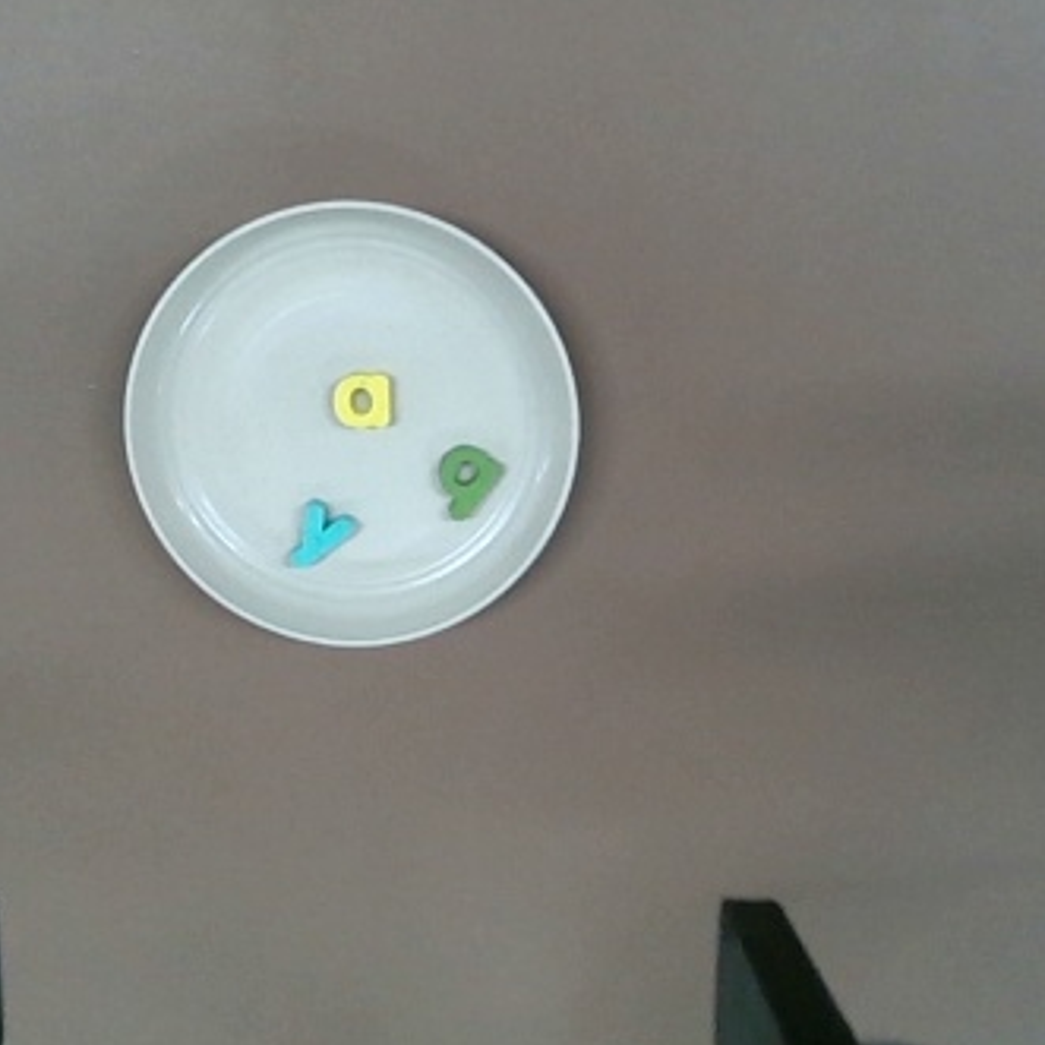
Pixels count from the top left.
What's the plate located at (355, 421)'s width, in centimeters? 20.0 cm
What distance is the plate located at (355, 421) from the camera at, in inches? 21.7 in
